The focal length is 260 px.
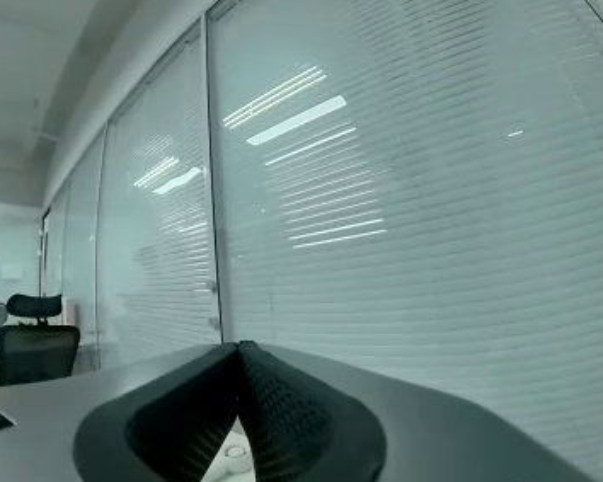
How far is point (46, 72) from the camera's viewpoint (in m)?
1.456

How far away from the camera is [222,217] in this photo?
738 millimetres

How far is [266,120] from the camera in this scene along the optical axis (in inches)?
26.70

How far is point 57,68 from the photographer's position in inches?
58.43

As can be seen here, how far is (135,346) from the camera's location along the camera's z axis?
0.944 m

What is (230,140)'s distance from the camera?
745 millimetres

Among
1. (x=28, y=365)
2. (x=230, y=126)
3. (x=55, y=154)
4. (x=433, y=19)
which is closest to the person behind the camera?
(x=433, y=19)

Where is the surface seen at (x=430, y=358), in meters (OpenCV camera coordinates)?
(0.244, 0.217, 0.458)

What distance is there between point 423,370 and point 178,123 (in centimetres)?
111.4

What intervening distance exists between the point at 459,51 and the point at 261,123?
0.523 m

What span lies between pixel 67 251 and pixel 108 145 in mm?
1141

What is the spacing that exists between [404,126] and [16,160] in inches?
196.31

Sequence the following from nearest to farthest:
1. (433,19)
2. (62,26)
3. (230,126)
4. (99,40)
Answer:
(433,19) → (230,126) → (62,26) → (99,40)

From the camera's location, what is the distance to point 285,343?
61.1 cm

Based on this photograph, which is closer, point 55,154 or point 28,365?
point 28,365

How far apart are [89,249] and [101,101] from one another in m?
1.212

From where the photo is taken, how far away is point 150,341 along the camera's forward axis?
884mm

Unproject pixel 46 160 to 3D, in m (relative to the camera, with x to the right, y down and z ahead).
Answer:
(-4.045, -1.245, 2.731)

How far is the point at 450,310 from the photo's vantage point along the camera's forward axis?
44.9cm

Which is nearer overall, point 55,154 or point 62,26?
point 62,26

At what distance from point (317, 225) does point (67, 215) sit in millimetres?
2517

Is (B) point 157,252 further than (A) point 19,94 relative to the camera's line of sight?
No

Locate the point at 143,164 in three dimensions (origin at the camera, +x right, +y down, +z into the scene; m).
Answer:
(-0.724, -0.355, 1.009)
